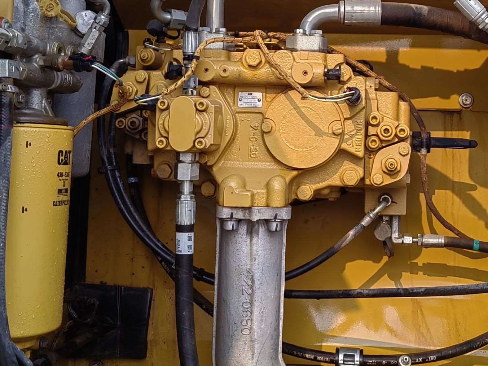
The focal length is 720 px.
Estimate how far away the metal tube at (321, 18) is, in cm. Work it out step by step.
Edge pixels: (296, 30), (339, 12)
Real size ≈ 7.0 cm
Apparent size = √((339 − 296)² + (30 − 12)²) = 47 px
Distance = focal length × real size ÷ apparent size = 720 × 7.0 ÷ 47 = 107.2 cm
